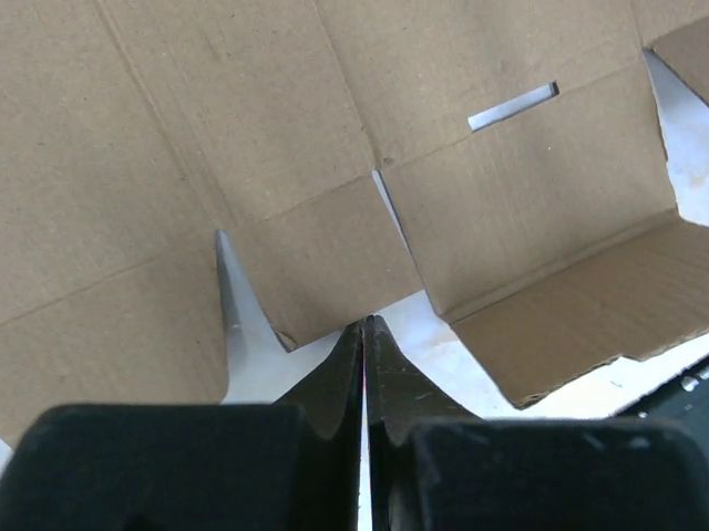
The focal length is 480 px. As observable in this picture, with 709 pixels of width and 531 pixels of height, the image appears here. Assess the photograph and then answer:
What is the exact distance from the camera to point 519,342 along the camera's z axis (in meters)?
0.14

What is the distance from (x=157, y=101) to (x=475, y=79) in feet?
0.29

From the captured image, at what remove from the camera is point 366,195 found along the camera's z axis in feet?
0.47

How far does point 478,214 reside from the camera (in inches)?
5.90

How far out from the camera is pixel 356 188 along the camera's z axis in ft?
0.46

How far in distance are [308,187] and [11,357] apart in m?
0.10

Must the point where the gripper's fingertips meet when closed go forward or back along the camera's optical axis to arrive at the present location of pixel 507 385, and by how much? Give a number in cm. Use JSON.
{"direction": "back", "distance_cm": 2.6}

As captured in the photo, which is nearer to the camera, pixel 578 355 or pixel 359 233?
pixel 578 355

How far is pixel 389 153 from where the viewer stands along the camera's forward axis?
14.0 centimetres

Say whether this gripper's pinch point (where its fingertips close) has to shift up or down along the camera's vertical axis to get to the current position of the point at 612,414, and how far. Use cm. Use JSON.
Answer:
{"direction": "down", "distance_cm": 3.8}

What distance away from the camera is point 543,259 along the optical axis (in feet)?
0.52

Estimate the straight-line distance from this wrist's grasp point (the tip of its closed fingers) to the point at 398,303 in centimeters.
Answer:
1.3

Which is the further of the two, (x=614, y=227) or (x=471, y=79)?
(x=614, y=227)

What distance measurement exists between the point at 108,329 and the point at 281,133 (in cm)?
7.6

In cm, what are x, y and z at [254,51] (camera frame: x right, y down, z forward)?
(-2.6, -5.6, 12.6)

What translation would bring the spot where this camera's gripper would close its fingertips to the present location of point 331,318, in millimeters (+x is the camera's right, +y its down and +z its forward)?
(-11, -3, 1)

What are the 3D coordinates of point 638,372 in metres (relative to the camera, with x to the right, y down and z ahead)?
(0.107, 0.040, 0.177)

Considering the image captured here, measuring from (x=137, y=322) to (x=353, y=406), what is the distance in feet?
0.29

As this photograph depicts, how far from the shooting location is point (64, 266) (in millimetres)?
134

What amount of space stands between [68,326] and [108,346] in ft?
0.04

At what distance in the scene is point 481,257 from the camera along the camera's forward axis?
0.15m

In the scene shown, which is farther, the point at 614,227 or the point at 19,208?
the point at 614,227

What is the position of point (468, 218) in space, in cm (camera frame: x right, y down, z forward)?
(3.6, -1.5, 14.9)

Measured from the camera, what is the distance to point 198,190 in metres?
0.13

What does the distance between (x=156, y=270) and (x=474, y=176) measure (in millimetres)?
98
